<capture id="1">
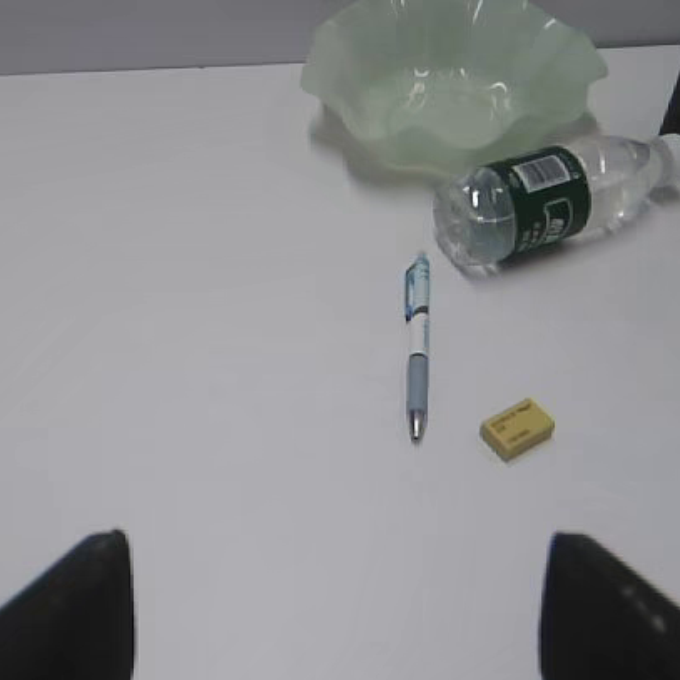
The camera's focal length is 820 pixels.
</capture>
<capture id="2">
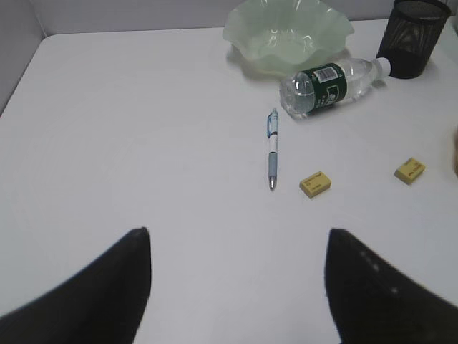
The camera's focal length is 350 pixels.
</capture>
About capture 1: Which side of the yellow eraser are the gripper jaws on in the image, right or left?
left

